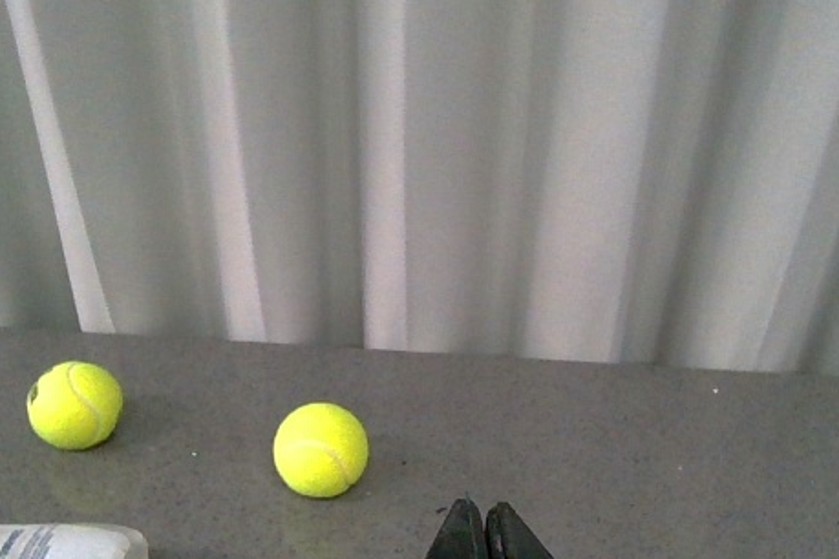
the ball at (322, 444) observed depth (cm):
50.5
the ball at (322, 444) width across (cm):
6.7
